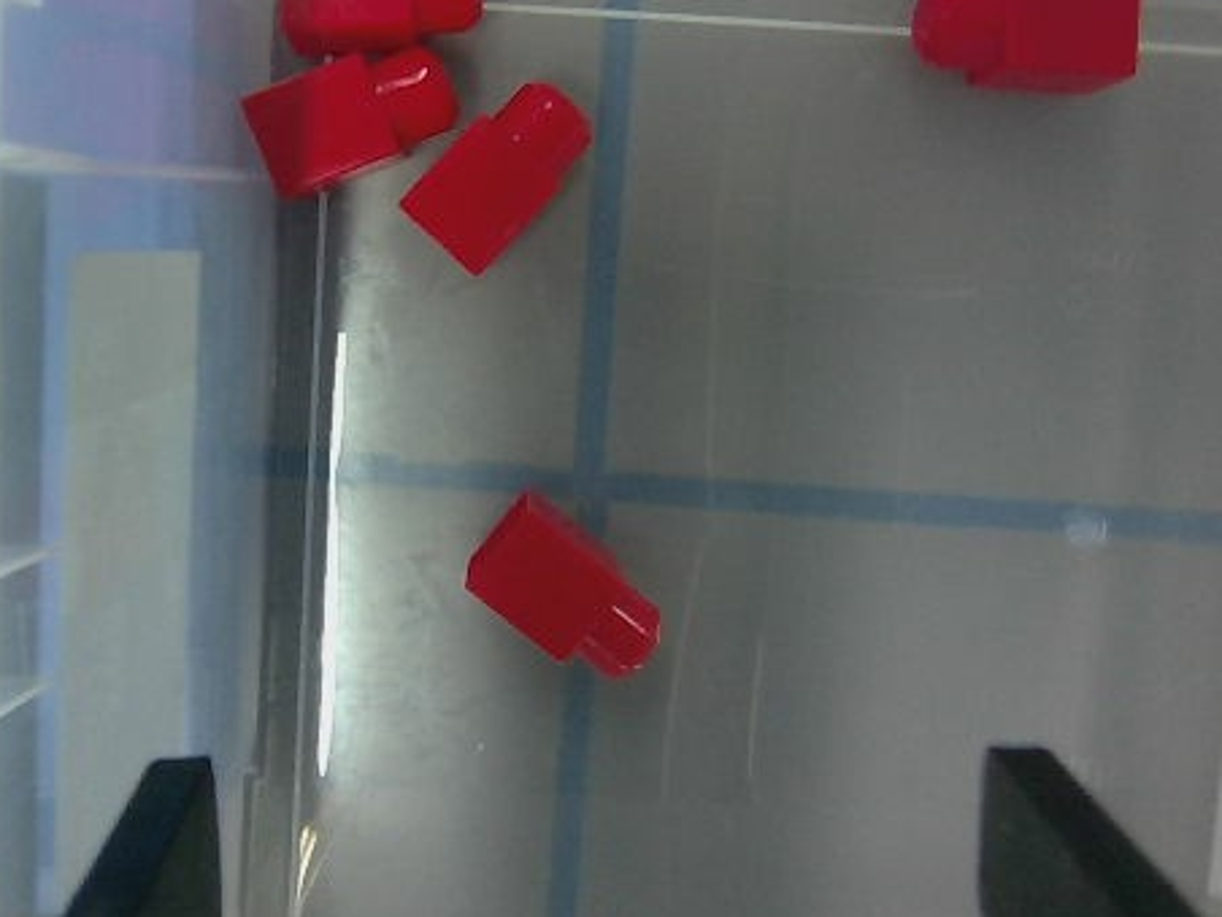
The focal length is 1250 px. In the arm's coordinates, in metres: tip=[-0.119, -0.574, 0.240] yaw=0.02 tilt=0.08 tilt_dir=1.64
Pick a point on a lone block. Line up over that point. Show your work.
Lone block: at (563, 582)
Going straight down, the gripper lands at: (543, 483)
Offset right in the image ≈ 0.005 m
Offset up in the image ≈ -0.024 m
Image right, in the arm's axes = (cos(yaw), sin(yaw)) = (cos(0.02), sin(0.02)) = (1.000, 0.020)
Image up, in the arm's axes = (-sin(yaw), cos(yaw)) = (-0.020, 1.000)
Move = offset right × image right + offset up × image up = 0.005 × (1.000, 0.020) + (-0.024) × (-0.020, 1.000) = (0.005, -0.024) m
Target = tip + move = (-0.119, -0.574) + (0.005, -0.024) = (-0.114, -0.598) m
Length of the move = √(0.005² + (-0.024)²) = 0.025 m
Lined up already (within 0.02 m)? 0.025 ≥ 0.02, so no
